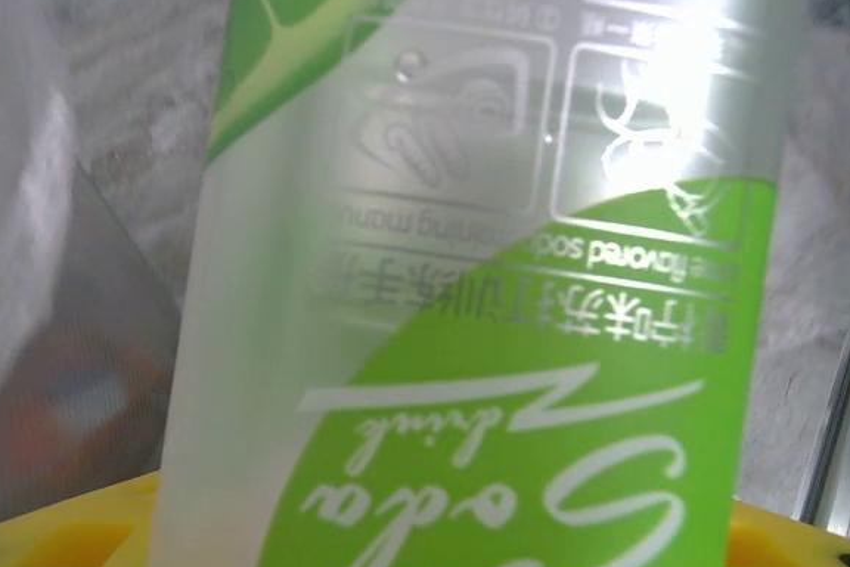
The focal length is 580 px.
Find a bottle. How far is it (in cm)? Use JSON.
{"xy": [487, 198], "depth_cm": 5.1}
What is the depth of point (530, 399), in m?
0.05
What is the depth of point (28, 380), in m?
0.20
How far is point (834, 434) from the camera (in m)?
0.30
